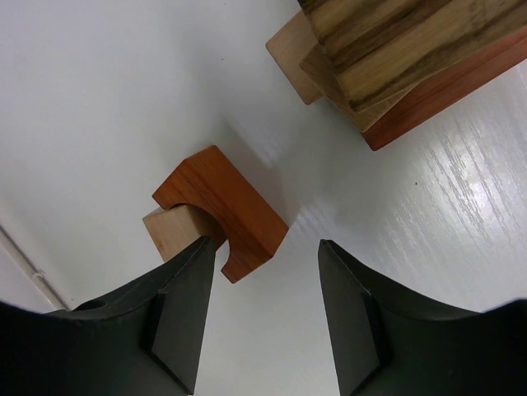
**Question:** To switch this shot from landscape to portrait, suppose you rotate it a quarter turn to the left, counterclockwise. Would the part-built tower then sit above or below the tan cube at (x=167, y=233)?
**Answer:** above

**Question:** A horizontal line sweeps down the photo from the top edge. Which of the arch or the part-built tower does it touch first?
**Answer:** the part-built tower

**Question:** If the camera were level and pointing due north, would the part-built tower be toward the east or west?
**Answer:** east

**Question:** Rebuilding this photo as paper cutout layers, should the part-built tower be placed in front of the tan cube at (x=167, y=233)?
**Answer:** yes

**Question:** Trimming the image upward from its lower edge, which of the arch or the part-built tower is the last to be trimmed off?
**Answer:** the part-built tower

